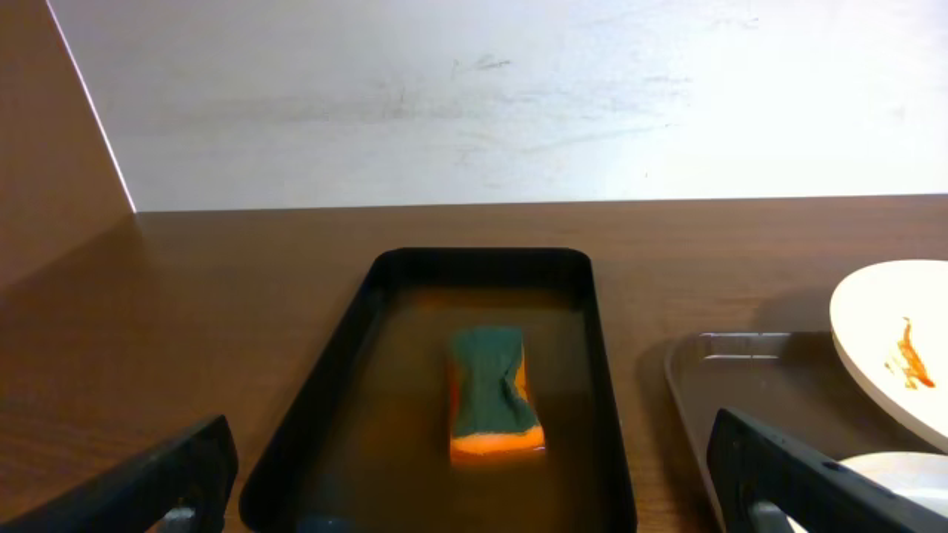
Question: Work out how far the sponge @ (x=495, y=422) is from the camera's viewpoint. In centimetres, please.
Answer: About 28 centimetres from the camera.

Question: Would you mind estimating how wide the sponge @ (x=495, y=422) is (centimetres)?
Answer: 5 centimetres wide.

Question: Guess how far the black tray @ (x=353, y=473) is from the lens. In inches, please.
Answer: Maybe 11 inches.

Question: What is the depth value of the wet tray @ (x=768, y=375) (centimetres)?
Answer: I'd say 33 centimetres.

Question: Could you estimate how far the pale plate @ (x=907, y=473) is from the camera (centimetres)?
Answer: Depth: 24 centimetres.

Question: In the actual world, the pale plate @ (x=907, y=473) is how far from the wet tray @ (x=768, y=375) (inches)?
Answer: Straight line: 4 inches.

